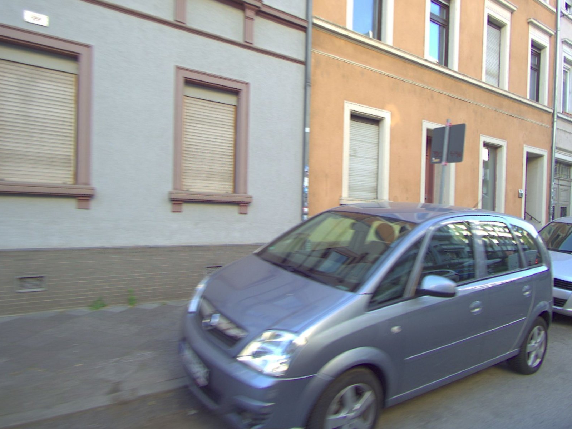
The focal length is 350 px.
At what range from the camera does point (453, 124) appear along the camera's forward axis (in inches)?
228

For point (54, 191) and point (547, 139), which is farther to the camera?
point (547, 139)

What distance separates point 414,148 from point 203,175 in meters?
5.30

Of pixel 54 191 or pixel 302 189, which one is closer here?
pixel 54 191

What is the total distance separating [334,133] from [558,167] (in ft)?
38.5

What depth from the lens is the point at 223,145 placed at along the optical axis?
20.0 feet

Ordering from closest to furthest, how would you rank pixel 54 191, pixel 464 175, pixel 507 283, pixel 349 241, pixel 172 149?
pixel 507 283 < pixel 349 241 < pixel 54 191 < pixel 172 149 < pixel 464 175

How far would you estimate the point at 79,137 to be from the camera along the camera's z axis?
477cm

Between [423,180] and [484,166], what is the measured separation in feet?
8.89

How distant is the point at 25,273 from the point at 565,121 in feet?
54.2

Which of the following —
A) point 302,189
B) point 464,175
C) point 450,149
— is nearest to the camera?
point 450,149

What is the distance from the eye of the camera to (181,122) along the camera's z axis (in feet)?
18.5

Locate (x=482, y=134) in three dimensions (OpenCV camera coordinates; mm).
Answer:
(5587, -2192, 10209)

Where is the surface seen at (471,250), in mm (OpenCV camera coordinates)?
(1601, 298, 3090)

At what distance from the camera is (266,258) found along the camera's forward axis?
303 centimetres

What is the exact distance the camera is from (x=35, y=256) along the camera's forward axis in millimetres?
4387

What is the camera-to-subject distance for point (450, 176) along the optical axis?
941 cm

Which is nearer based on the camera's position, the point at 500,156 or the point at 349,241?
the point at 349,241

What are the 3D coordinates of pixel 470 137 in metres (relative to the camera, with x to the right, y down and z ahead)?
(5.11, -2.06, 9.93)

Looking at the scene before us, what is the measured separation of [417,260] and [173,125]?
4.24 m

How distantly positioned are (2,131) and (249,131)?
138 inches

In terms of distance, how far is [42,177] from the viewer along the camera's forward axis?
469cm

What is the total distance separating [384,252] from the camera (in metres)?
2.54
